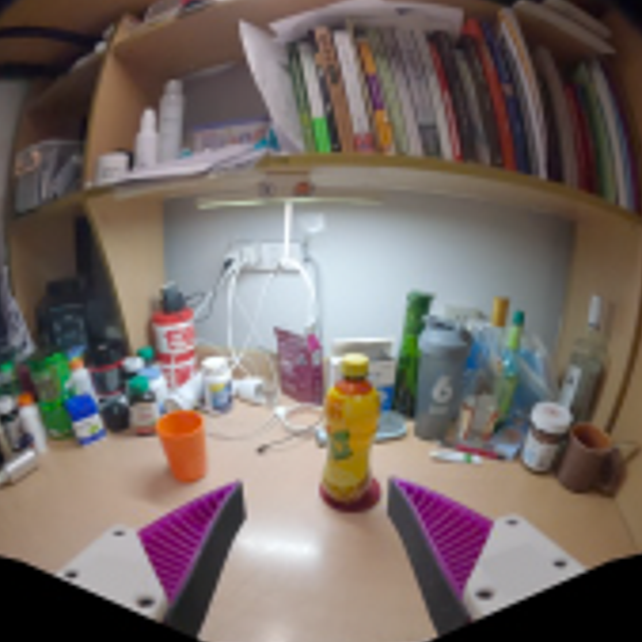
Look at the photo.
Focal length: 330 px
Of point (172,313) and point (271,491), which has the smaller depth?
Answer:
point (271,491)
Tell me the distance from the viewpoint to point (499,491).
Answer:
0.419 metres
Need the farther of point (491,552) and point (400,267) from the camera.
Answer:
point (400,267)
